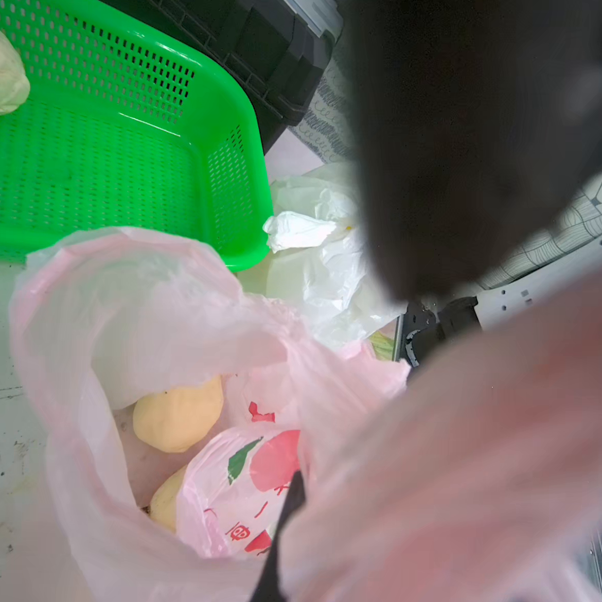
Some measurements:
wrist camera: gripper needs up or down to point at the green basket seen at (x=128, y=142)? up
left shift needed to align gripper with the green basket seen at (x=128, y=142)? yes
Tool tip moves 0.2 m along its heading. Still short of the green basket seen at (x=128, y=142) afterwards? yes
